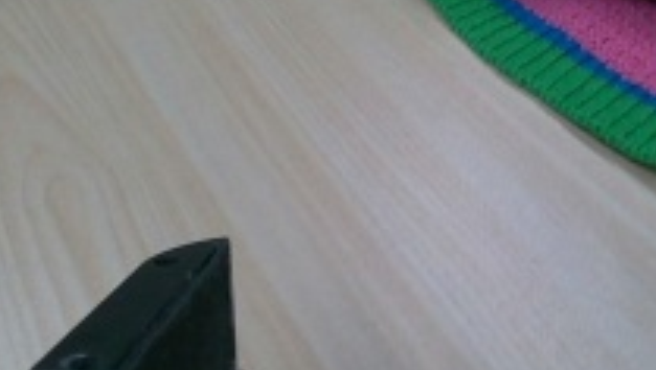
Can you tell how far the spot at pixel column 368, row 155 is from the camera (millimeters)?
191mm
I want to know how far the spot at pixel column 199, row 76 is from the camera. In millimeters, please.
222mm
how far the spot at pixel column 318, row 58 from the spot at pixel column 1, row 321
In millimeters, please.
116mm
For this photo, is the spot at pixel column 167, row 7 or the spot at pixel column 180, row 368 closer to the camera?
The spot at pixel column 180, row 368
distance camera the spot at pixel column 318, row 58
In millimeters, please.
219mm
